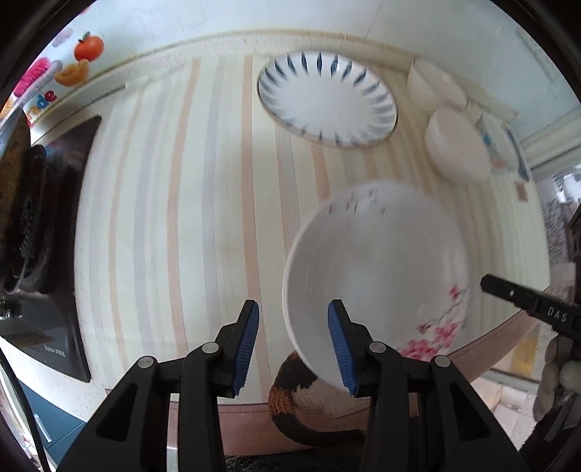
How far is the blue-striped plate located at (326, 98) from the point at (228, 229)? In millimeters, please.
231
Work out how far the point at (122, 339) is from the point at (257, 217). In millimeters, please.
230
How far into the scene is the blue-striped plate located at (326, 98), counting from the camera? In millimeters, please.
267
